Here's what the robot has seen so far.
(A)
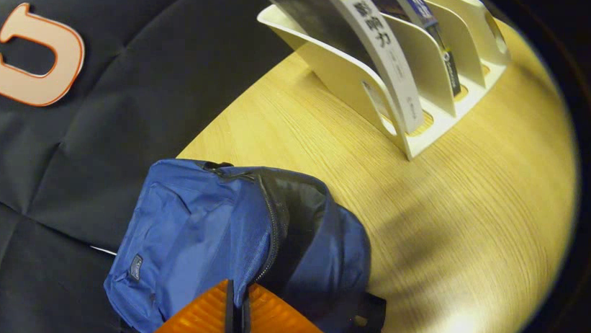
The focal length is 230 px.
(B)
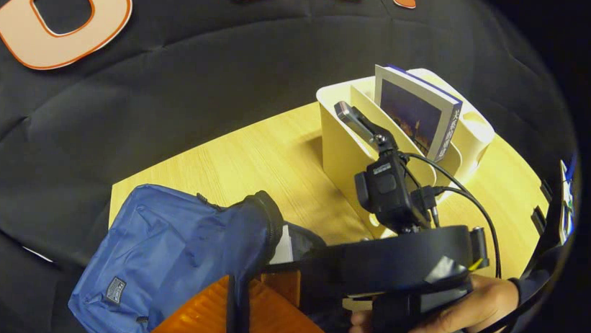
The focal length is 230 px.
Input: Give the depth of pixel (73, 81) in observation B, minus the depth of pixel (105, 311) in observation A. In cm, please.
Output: -8.0
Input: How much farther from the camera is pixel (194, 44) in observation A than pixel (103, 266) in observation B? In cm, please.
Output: 18.6
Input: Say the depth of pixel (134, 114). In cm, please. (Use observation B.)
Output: 40.8
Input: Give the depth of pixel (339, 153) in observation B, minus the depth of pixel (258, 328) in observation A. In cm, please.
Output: 32.2
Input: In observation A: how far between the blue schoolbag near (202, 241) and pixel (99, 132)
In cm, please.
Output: 47.9
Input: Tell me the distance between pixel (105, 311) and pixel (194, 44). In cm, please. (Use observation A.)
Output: 83.6
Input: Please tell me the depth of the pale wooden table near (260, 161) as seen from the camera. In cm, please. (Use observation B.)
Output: 53.0
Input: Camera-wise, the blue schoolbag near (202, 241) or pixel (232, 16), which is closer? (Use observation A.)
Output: blue schoolbag near (202, 241)
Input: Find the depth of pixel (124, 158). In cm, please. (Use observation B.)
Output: 46.6
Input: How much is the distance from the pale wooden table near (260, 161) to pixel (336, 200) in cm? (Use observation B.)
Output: 20.5
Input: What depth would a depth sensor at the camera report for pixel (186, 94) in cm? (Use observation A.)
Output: 49.8
